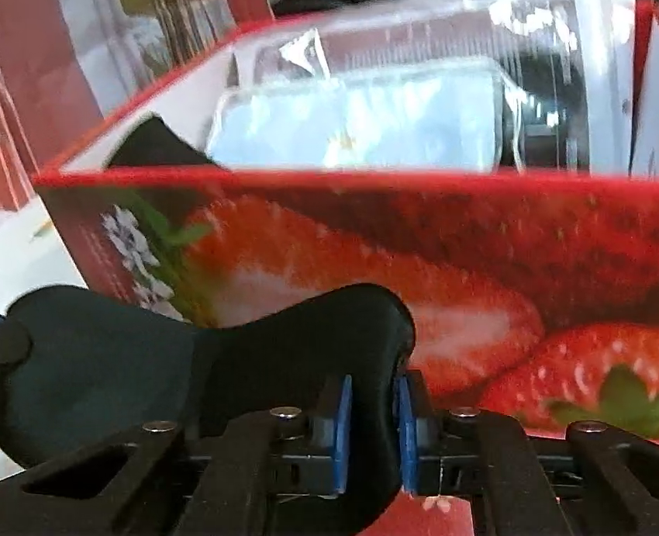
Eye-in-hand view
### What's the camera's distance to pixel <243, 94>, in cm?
Maybe 36.0 centimeters.

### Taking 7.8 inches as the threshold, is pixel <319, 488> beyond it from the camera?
No.

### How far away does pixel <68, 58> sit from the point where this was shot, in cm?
The camera is 62.0 centimeters from pixel <68, 58>.

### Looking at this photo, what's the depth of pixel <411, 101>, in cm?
31.8 centimeters, roughly.

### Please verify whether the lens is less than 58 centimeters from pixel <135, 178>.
Yes.

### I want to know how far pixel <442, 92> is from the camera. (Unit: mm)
Around 314 millimeters.

